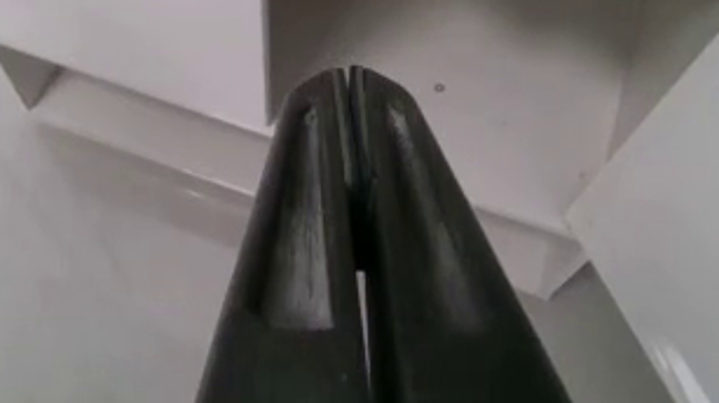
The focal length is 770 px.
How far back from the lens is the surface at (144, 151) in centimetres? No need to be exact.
78 centimeters.
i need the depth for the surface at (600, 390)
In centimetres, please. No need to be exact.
Close to 77 centimeters.
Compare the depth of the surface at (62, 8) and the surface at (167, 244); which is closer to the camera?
The surface at (62, 8) is in front.
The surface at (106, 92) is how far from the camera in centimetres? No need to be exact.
Approximately 79 centimeters.
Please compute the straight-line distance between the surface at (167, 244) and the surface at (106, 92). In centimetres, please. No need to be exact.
roughly 17 centimeters
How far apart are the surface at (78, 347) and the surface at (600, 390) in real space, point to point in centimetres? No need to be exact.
The distance is about 50 centimeters.
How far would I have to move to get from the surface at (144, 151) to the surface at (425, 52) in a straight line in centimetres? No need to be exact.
Estimated: 31 centimeters.
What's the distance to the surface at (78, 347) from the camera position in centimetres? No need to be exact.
It's roughly 74 centimeters from the lens.
